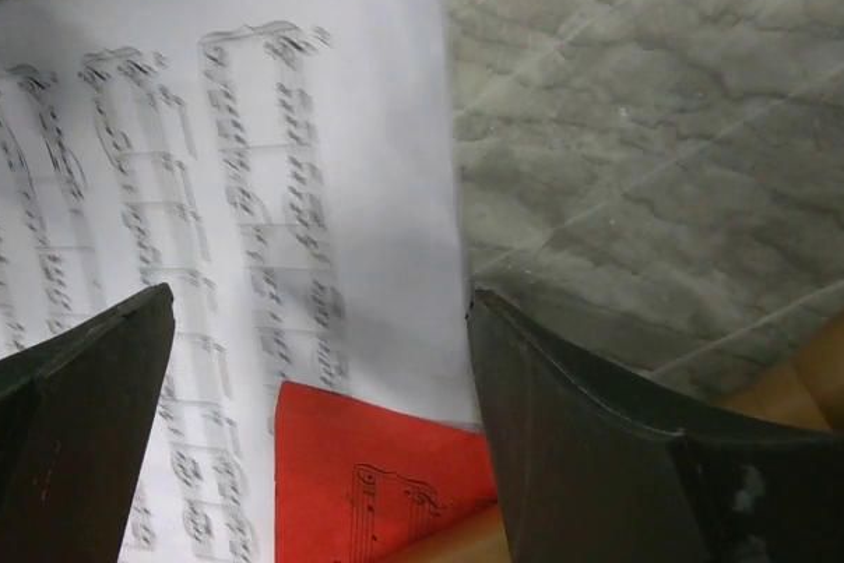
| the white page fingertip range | 6.7 cm. |
